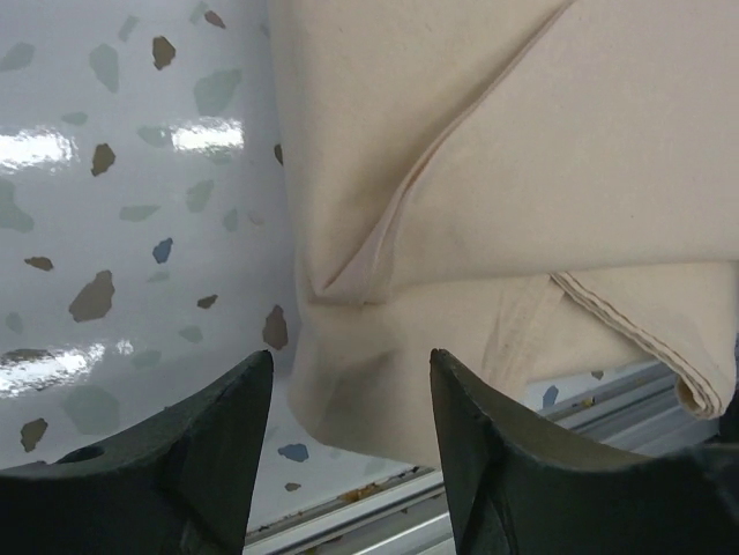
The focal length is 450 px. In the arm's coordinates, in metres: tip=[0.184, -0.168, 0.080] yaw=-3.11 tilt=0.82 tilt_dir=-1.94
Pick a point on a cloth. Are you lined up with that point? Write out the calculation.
Cloth: pixel (512, 170)
Going straight down, the gripper lands at: (335, 344)
Error right in the picture: about 0.062 m
Error up in the picture: about 0.064 m
Picture right, in the arm's axes = (cos(yaw), sin(yaw)) = (cos(-3.11), sin(-3.11)) = (-1.000, -0.032)
Picture up, in the arm's axes = (-sin(yaw), cos(yaw)) = (0.032, -1.000)
Move = error right * picture right + error up * picture up = 0.062 * (-1.000, -0.032) + 0.064 * (0.032, -1.000) = (-0.060, -0.066) m
Goal = tip + move = (0.184, -0.168) + (-0.060, -0.066) = (0.124, -0.234) m
Length of the move = sqrt((-0.060)^2 + (-0.066)^2) = 0.089 m
Lined up (within 0.02 m)? 0.089 >= 0.02, so no
